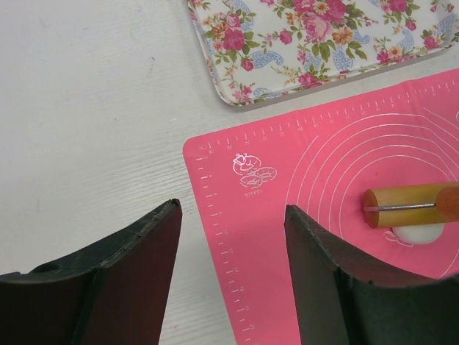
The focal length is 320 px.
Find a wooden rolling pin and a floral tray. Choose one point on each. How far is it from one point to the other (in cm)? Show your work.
Wooden rolling pin: at (441, 203), depth ~ 28.1 cm
Floral tray: at (288, 42), depth ~ 34.7 cm
Difference in the image plane ~ 21.3 cm
Depth difference = 34.7 - 28.1 = 6.6 cm
Distance = sqrt(difference in the image plane**2 + depth difference**2) = sqrt(21.3**2 + 6.6**2) = 22.3 cm
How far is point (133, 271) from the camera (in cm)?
9.0
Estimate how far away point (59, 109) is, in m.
0.313
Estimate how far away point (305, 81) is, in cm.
34.7
